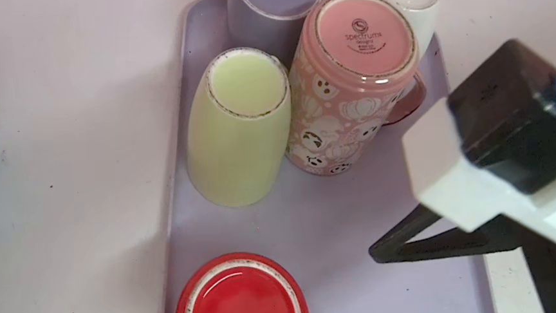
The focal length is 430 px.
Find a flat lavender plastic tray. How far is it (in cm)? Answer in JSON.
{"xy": [323, 232], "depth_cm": 37.3}
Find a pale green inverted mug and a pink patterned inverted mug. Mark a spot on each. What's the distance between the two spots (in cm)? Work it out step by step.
Pale green inverted mug: pixel (239, 132), depth ≈ 29.1 cm
Pink patterned inverted mug: pixel (350, 92), depth ≈ 29.6 cm
Difference in the image plane ≈ 8.0 cm
Depth difference = 29.6 - 29.1 = 0.5 cm
Distance = √(difference in the image plane² + depth difference²) = √(8.0² + 0.5²) = 8.0 cm
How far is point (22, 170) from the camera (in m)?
0.367
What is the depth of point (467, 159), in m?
0.128
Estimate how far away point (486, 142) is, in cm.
12.4
